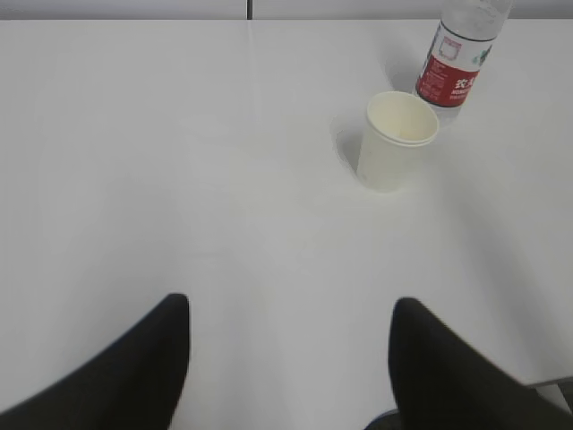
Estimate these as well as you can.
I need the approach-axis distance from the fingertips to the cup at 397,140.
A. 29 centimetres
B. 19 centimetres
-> A. 29 centimetres
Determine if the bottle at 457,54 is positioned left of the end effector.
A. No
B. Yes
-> A. No
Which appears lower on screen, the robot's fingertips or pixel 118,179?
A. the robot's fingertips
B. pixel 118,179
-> A. the robot's fingertips
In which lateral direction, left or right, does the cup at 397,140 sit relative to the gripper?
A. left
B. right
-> B. right
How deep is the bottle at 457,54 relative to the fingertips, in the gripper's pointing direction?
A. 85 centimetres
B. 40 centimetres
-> B. 40 centimetres
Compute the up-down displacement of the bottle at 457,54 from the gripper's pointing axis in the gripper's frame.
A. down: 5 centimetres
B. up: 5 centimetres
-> B. up: 5 centimetres
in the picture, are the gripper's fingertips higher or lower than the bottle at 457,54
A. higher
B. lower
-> B. lower
